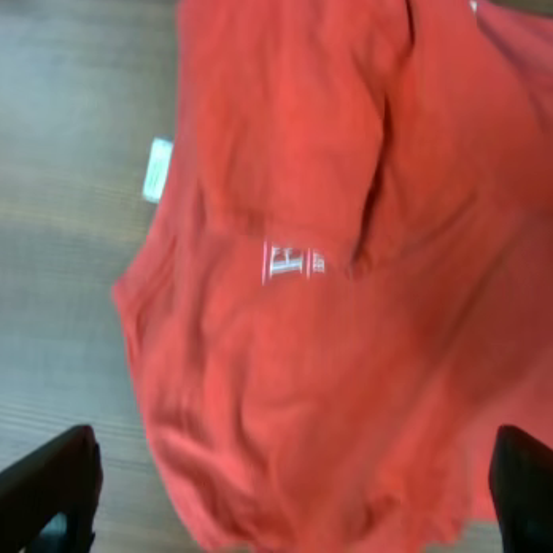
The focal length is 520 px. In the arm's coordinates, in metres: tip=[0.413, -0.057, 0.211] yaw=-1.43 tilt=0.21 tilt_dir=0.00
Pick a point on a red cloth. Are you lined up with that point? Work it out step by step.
Red cloth: pixel (477, 240)
Where the gripper would land: (286, 231)
Error right in the image: about 0.119 m
Error up in the image: about -0.005 m
Image right, in the arm's axes = (cos(yaw), sin(yaw)) = (cos(-1.43), sin(-1.43)) = (0.140, -0.990)
Image up, in the arm's axes = (-sin(yaw), cos(yaw)) = (0.990, 0.140)
Move = error right * image right + error up * image up = 0.119 * (0.140, -0.990) + (-0.005) * (0.990, 0.140) = (0.012, -0.119) m
Target = tip + move = (0.413, -0.057) + (0.012, -0.119) = (0.425, -0.176) m
Length of the move = sqrt(0.012^2 + (-0.119)^2) = 0.120 m
Lined up (within 0.02 m)? 0.120 >= 0.02, so no
